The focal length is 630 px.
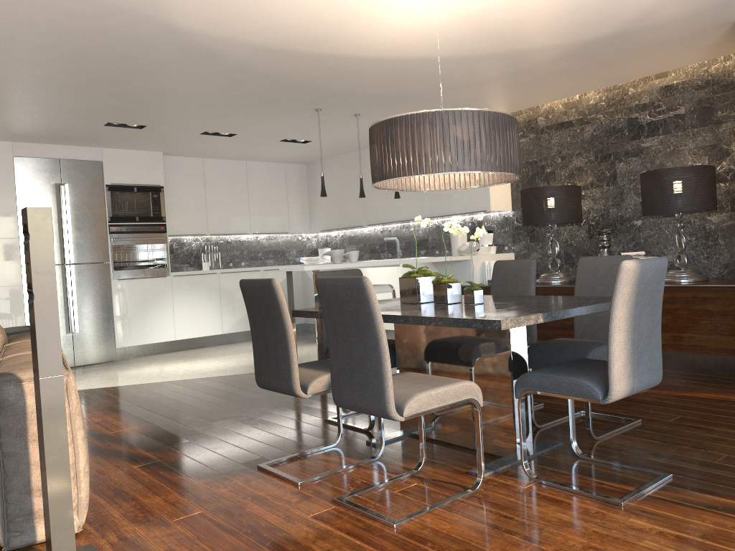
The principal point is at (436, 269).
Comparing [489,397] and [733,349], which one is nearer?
[489,397]

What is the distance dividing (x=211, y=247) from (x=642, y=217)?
568 centimetres

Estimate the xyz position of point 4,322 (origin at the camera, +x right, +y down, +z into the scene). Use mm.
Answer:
(-4570, 563, 6675)

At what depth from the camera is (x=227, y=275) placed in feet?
27.4

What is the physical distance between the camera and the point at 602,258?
12.4 ft

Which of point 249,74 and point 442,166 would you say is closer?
point 442,166

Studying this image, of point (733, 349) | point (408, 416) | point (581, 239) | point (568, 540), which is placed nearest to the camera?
point (568, 540)

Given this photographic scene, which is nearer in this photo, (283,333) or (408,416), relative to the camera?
(408,416)

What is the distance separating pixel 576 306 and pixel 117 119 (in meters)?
5.14

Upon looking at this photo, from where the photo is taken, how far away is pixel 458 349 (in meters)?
3.30

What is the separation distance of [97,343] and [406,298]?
209 inches

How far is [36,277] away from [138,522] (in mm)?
1123

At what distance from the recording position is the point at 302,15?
12.4 feet

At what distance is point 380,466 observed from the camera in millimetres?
3118

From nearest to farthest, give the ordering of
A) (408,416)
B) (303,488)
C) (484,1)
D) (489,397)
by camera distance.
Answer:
(408,416) < (303,488) < (489,397) < (484,1)

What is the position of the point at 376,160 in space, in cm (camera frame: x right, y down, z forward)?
(-31, -55, 321)

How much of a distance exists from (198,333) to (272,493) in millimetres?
5725

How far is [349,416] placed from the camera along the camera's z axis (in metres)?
4.15

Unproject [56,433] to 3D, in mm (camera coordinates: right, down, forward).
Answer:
(-1304, 564, 2163)

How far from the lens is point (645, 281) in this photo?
256cm

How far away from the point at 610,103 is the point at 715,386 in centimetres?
296

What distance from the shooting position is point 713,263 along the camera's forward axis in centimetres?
545

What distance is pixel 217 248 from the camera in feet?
28.4
